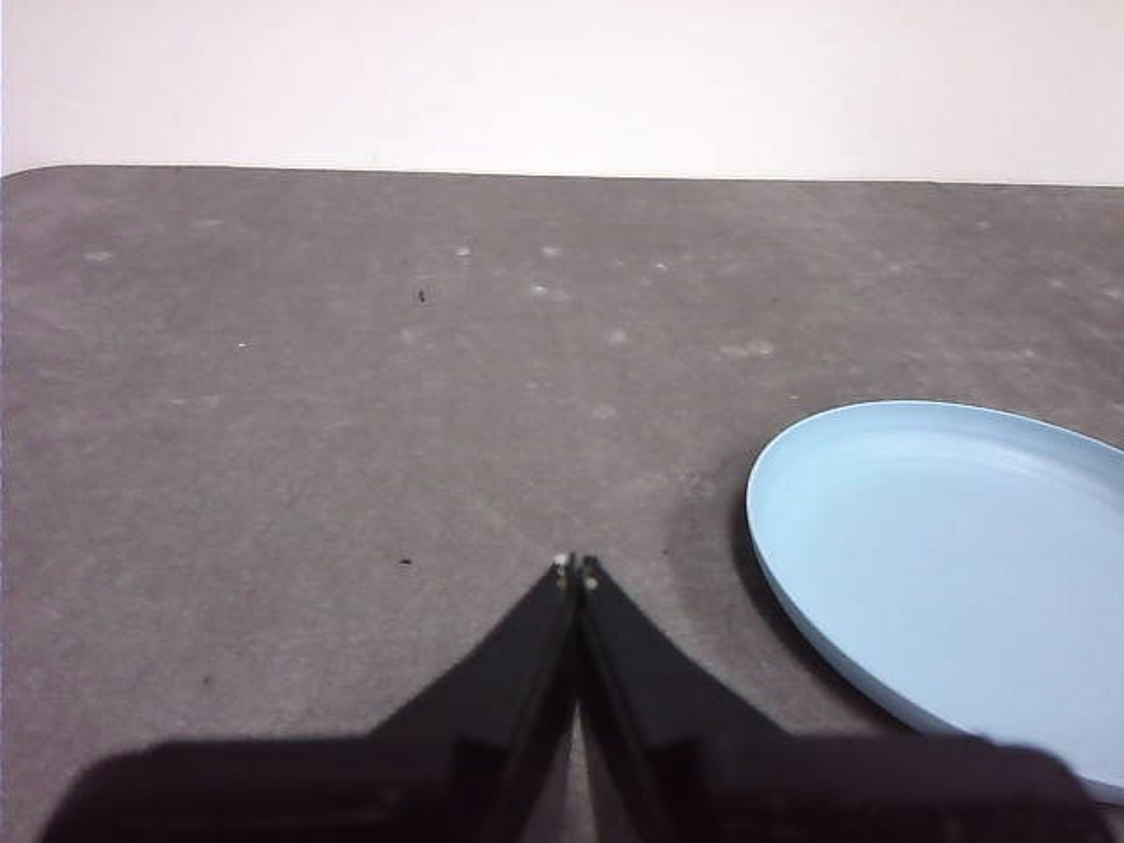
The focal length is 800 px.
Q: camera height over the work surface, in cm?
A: about 20.7 centimetres
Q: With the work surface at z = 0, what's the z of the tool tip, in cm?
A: about 11.3 centimetres
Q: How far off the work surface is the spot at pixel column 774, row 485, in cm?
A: about 1.6 centimetres
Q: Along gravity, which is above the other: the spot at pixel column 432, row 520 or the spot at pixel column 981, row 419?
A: the spot at pixel column 981, row 419
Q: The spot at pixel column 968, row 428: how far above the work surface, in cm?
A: about 1.7 centimetres
